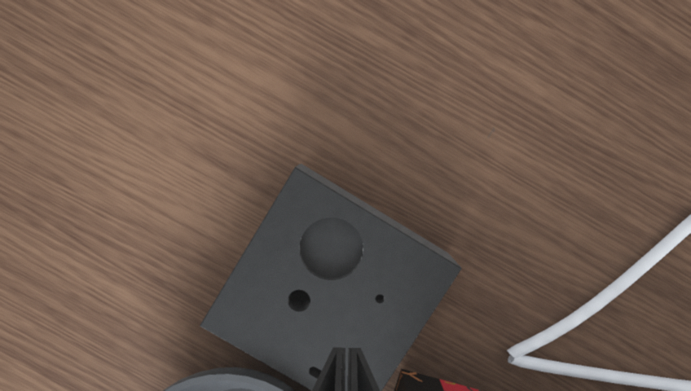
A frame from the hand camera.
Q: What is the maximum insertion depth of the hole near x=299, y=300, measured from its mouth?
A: 1.3 cm
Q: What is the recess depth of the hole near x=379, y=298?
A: 0.4 cm
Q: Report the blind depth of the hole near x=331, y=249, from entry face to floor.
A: 0.3 cm
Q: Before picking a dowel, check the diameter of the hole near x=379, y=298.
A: 0.4 cm
